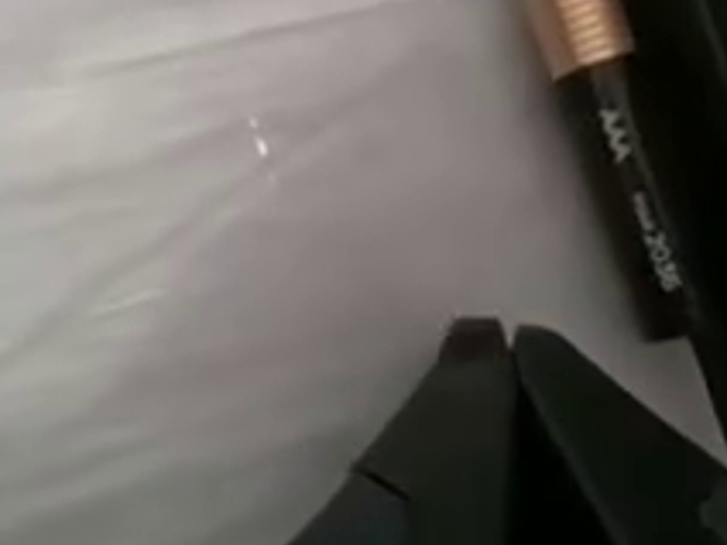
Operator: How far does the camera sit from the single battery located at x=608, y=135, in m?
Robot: 0.11 m
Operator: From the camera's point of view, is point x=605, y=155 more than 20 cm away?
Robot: no
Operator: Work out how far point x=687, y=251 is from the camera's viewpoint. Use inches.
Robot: 4 in
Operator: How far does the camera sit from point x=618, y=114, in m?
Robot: 0.11 m
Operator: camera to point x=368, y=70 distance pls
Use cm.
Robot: 11 cm
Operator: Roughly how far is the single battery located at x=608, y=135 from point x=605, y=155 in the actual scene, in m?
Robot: 0.01 m
